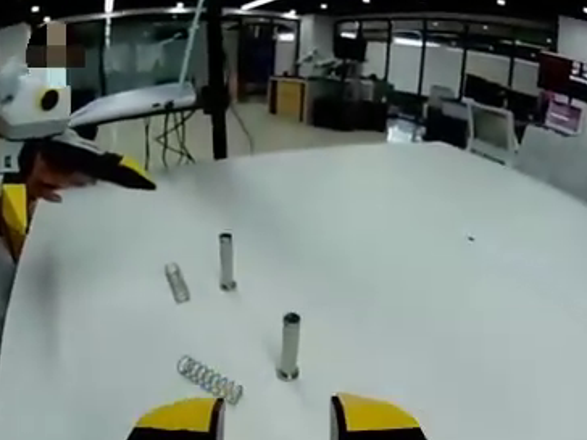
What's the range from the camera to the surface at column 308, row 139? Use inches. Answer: 173.0 in.
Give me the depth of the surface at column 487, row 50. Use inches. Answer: 175.3 in.
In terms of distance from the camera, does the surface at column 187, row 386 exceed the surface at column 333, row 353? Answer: Nope.
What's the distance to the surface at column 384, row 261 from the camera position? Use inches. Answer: 15.3 in.
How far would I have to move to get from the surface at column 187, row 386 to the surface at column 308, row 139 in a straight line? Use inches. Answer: 171.3 in.
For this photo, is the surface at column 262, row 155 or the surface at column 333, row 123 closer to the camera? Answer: The surface at column 262, row 155.
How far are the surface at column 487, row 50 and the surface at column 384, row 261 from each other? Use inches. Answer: 231.1 in.
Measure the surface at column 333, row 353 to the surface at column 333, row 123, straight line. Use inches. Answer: 201.2 in.
